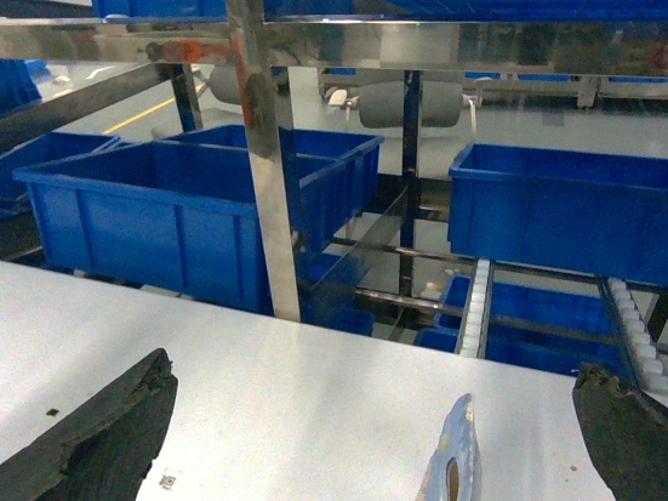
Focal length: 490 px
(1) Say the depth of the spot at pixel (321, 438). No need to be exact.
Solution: Depth: 47cm.
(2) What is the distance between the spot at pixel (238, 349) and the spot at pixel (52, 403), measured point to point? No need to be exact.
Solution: Close to 21cm.
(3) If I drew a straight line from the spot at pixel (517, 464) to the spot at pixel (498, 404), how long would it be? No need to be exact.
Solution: ~7cm
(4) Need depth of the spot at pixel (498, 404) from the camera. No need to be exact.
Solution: That's 49cm.
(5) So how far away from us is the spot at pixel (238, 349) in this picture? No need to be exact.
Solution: The depth is 58cm.
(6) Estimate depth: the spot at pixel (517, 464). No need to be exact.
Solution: The depth is 44cm.
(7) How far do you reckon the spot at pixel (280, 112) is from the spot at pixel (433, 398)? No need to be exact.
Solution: I get 33cm.
